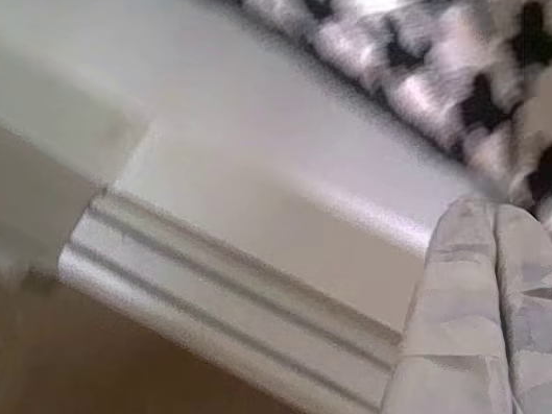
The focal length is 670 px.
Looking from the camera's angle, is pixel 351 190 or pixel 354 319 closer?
pixel 351 190

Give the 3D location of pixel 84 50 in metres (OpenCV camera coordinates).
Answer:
(-0.059, -0.049, 0.239)

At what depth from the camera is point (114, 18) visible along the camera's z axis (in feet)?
0.778

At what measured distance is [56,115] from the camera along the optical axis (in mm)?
645

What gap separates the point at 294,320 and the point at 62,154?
260 mm

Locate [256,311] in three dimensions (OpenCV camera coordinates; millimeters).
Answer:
(-17, 101, 668)

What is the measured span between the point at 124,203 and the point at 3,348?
25.6cm

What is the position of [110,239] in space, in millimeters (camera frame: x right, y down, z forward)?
(-161, 35, 736)

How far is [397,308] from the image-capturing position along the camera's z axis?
624 millimetres

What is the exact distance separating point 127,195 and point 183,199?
5.9 cm

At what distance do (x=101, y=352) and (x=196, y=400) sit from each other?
0.128m

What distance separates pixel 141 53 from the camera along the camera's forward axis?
0.232 meters

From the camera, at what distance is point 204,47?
0.225m

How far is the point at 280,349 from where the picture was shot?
65.2 cm

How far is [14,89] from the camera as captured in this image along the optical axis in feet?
1.999

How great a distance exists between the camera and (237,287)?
677 mm

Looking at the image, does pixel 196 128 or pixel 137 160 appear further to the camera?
pixel 137 160

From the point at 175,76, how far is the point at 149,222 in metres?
0.506

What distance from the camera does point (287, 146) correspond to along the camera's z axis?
0.699 ft

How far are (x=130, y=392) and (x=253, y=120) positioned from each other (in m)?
0.620
